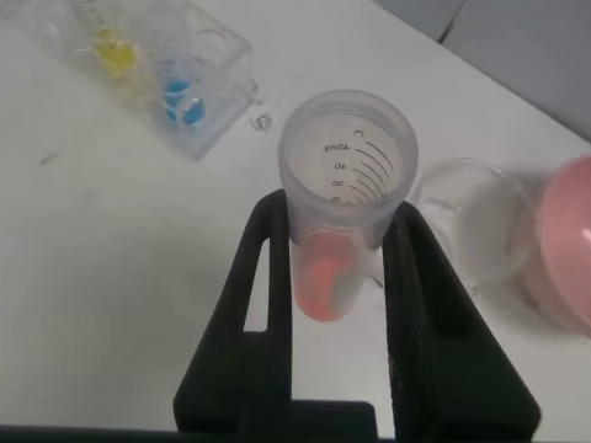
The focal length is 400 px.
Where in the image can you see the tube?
(349,172)

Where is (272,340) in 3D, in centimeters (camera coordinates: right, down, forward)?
(-0.5, 2.4, 8.0)

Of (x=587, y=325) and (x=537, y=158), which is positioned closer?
(x=587, y=325)

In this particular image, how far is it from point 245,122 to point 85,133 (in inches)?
5.49

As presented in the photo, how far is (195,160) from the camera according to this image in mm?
351

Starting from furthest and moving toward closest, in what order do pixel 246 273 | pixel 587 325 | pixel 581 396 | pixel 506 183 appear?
1. pixel 506 183
2. pixel 581 396
3. pixel 587 325
4. pixel 246 273

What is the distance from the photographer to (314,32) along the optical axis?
0.409 m

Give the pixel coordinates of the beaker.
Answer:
[477,222]

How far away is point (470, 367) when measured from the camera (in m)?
0.071

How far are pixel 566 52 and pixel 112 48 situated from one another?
38.6 centimetres

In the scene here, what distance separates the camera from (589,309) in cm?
32.6

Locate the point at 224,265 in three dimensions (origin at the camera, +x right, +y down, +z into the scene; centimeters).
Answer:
(-5.7, 3.5, 32.5)

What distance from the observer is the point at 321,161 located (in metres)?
0.119

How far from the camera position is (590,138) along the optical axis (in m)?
0.391

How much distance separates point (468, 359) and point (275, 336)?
0.037 metres

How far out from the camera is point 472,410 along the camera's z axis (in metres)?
0.064

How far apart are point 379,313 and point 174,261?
17.1 centimetres

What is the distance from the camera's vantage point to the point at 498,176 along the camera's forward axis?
1.213 ft

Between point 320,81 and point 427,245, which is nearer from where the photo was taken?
point 427,245
